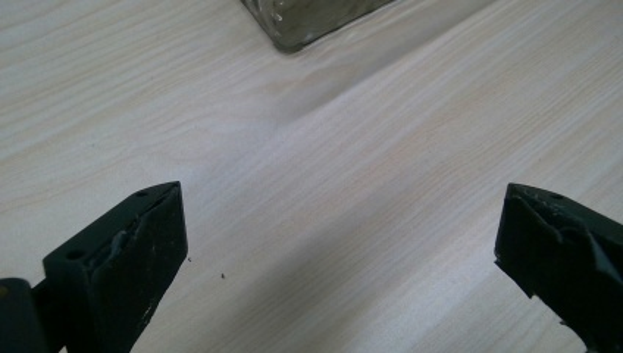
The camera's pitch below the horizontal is 71°.
